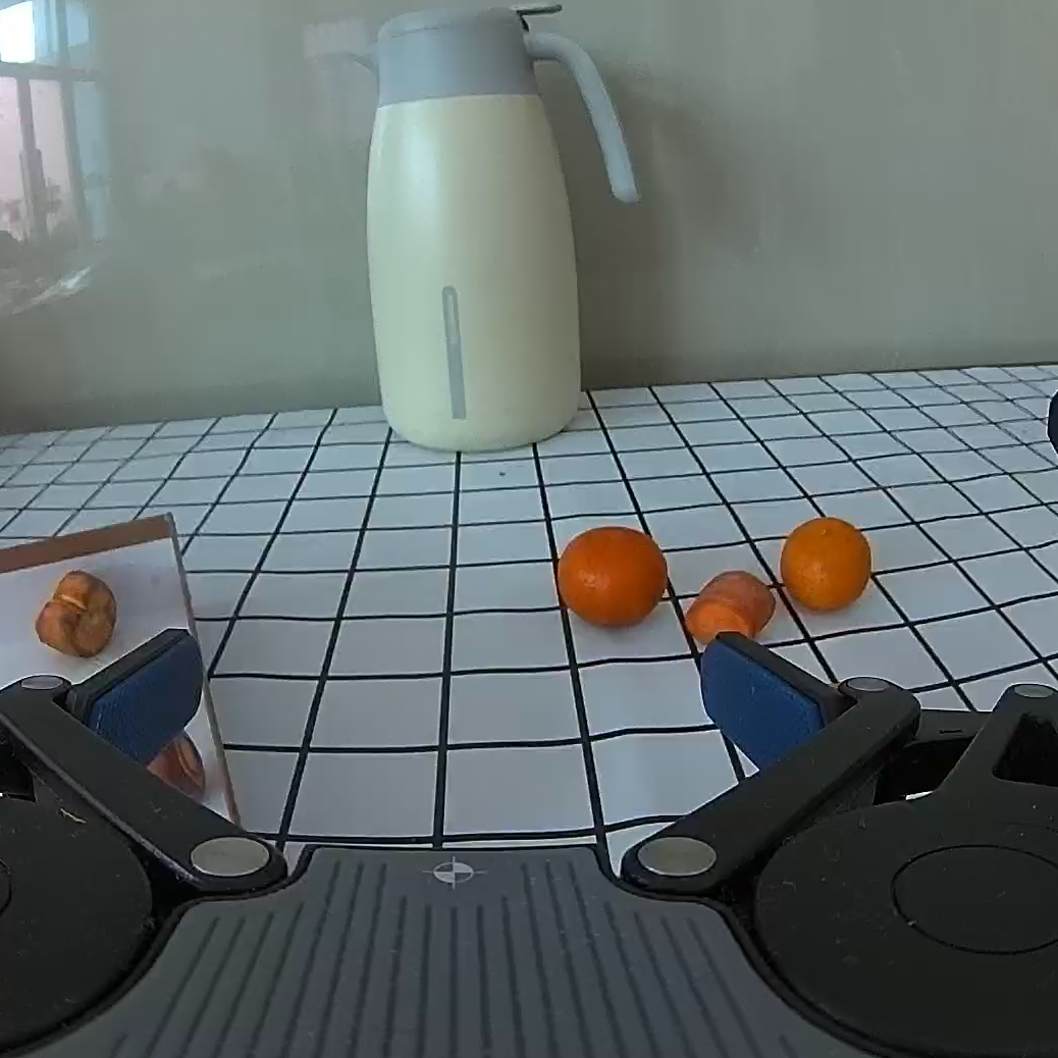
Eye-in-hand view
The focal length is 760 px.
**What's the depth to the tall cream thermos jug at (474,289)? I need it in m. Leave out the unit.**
0.430

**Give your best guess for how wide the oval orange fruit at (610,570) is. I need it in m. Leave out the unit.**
0.042

